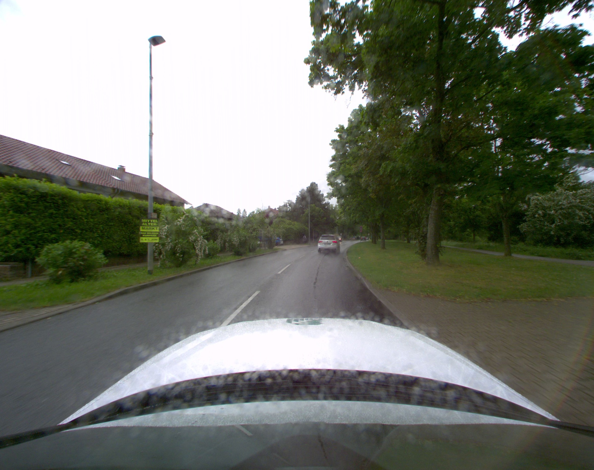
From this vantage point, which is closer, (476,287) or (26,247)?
(476,287)

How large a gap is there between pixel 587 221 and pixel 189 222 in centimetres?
3012

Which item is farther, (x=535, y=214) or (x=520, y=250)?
(x=535, y=214)

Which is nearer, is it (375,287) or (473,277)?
(375,287)

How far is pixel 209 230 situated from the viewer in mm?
17100

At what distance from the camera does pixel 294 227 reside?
39574 millimetres

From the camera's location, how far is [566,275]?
7.51m

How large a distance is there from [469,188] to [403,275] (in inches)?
155

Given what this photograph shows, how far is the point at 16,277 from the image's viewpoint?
790 centimetres

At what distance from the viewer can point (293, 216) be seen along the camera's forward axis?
5613cm

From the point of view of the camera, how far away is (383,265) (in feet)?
33.2

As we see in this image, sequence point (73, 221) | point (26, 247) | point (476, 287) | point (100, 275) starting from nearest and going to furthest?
point (476, 287), point (100, 275), point (26, 247), point (73, 221)

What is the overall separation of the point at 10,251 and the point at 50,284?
146 inches

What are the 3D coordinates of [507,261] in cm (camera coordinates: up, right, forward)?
(-134, 993, 1070)

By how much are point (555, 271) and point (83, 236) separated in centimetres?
1875

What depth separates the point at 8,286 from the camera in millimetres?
6050

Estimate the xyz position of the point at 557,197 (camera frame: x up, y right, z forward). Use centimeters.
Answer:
(334, 2387, 2067)

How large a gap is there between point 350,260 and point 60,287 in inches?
443

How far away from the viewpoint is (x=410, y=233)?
35.0 feet

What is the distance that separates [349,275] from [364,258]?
4.73 metres

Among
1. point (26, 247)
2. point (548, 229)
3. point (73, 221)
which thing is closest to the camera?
point (26, 247)

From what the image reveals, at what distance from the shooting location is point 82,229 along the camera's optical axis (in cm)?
941

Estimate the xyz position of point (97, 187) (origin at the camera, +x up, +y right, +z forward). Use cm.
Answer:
(383, -1732, 1889)
